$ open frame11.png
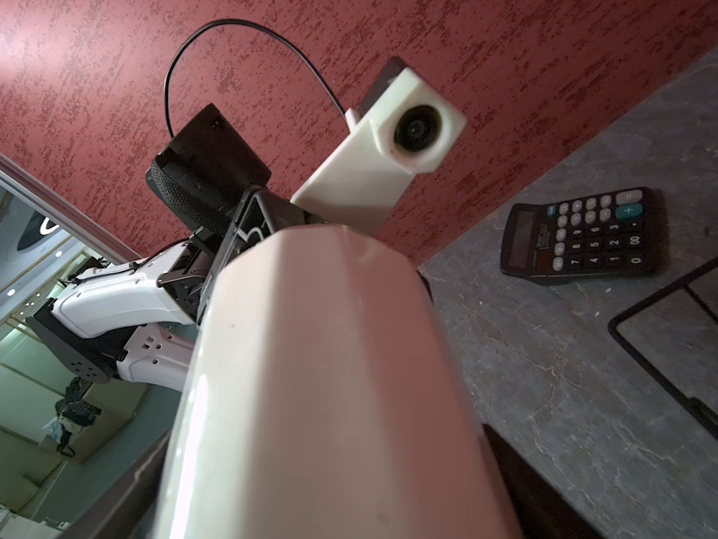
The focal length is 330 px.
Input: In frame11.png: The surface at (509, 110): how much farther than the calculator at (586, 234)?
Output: 14.9 cm more distance.
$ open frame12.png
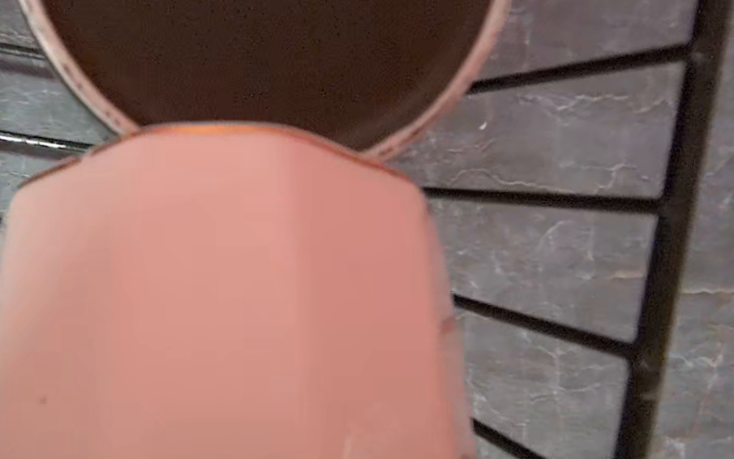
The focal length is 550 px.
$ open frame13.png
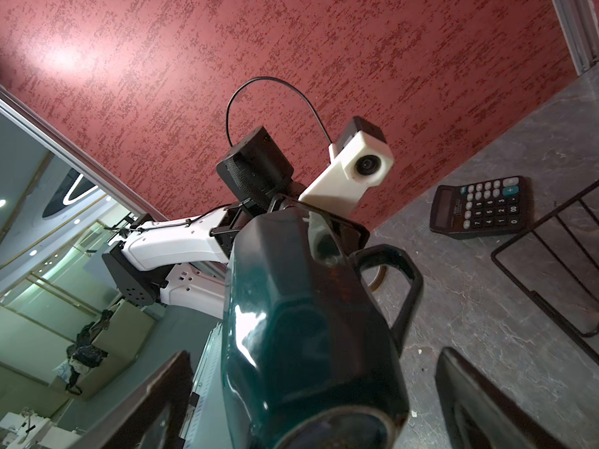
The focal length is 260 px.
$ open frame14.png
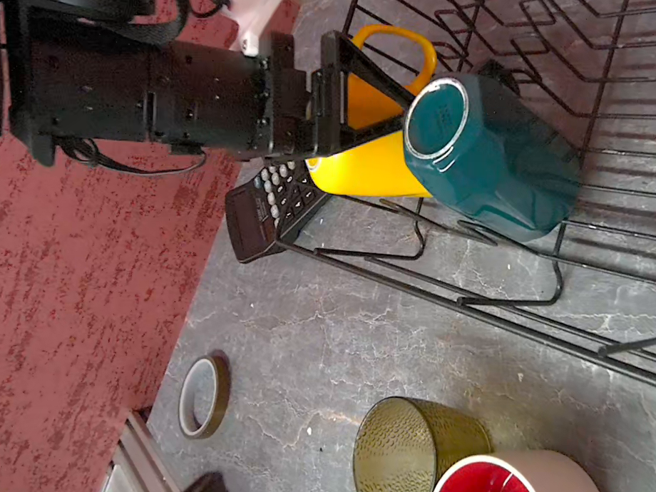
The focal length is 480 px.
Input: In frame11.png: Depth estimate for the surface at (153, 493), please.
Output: Around 7.7 cm.
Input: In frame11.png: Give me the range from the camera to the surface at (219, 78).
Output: Looks like 50.7 cm.
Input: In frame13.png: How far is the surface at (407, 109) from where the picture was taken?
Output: Around 60.9 cm.
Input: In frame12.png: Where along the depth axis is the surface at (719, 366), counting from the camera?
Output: Looks like 28.7 cm.
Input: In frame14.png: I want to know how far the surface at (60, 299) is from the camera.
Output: Maybe 75.6 cm.
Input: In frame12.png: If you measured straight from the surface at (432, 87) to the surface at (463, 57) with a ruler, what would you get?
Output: About 0.6 cm.
